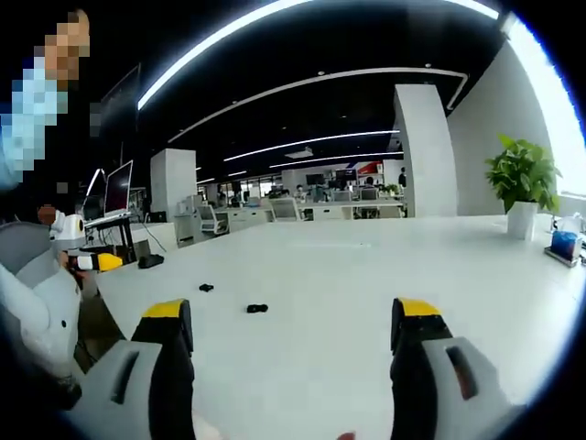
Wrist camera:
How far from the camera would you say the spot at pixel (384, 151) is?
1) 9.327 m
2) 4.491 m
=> 2
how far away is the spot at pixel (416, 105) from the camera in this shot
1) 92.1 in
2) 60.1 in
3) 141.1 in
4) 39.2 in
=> 1
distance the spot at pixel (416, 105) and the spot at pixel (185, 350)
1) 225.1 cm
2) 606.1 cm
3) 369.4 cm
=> 3
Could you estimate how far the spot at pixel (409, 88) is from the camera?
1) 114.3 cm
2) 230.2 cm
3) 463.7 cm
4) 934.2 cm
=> 2
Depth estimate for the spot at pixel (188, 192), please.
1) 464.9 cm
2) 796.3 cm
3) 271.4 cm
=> 1
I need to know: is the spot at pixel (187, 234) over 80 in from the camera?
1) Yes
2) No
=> 1
